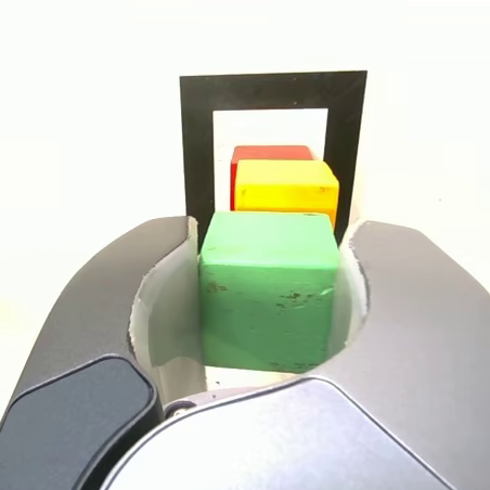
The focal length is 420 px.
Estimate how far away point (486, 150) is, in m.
0.225
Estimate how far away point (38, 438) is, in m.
0.062
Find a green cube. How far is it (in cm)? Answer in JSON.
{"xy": [266, 289], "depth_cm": 11.3}
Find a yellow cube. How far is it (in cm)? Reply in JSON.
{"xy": [286, 190], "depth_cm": 16.8}
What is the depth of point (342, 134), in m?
0.231
